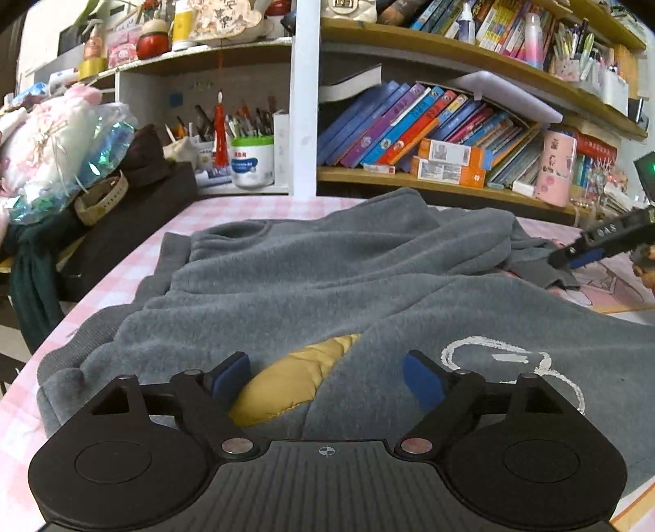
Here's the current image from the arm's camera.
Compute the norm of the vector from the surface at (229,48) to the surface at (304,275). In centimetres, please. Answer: 51.4
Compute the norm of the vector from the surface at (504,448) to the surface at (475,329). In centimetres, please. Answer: 11.9
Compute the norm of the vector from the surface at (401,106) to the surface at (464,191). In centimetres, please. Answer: 20.9
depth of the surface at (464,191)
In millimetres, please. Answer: 534
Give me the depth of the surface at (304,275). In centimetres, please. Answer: 22.4
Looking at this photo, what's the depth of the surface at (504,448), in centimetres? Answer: 5.3
